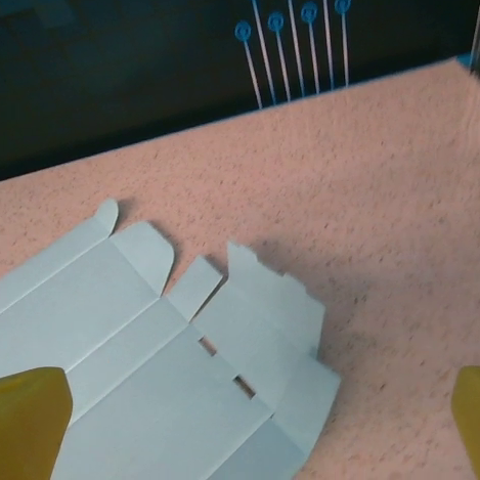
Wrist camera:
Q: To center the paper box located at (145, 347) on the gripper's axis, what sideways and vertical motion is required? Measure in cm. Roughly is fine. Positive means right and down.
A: (-9, 14)
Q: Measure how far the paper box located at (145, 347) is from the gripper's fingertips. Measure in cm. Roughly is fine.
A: 24
